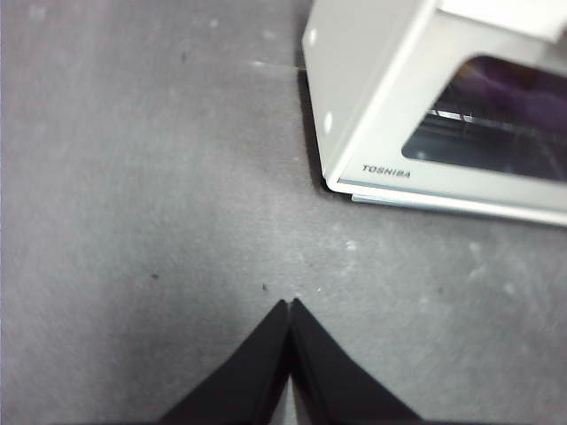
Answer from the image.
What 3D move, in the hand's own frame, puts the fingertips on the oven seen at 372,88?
0.051 metres right; 0.055 metres up; 0.162 metres forward

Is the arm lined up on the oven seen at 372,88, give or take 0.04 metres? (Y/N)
N

